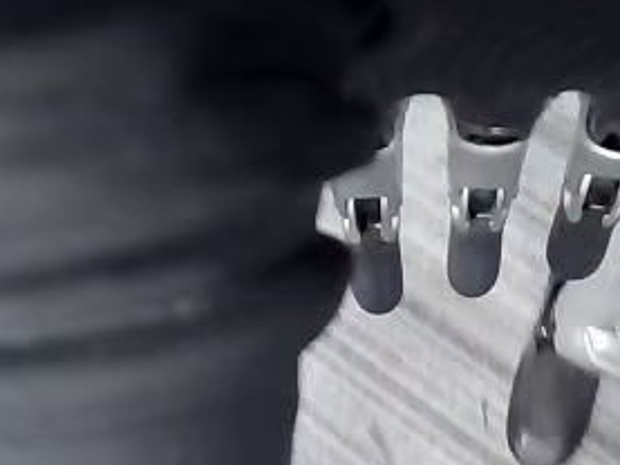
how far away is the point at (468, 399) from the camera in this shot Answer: Roughly 0.56 m
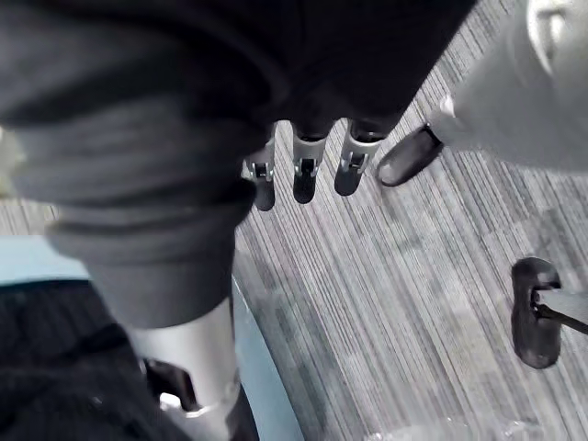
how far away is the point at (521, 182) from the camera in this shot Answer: Roughly 0.49 m
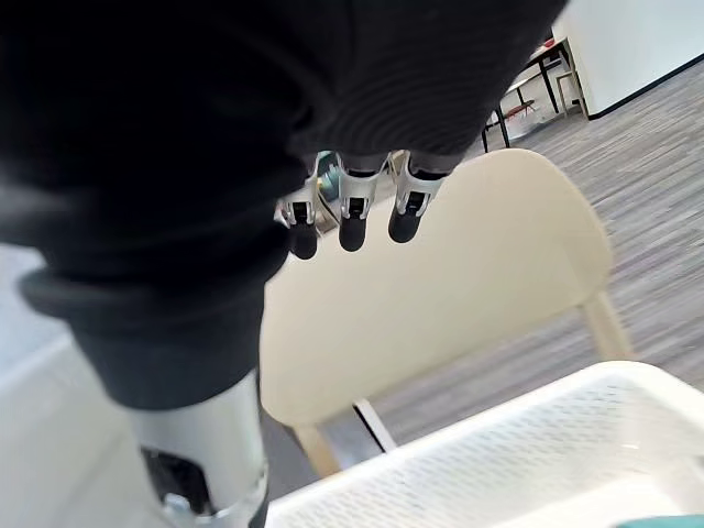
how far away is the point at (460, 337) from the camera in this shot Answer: Roughly 0.35 m
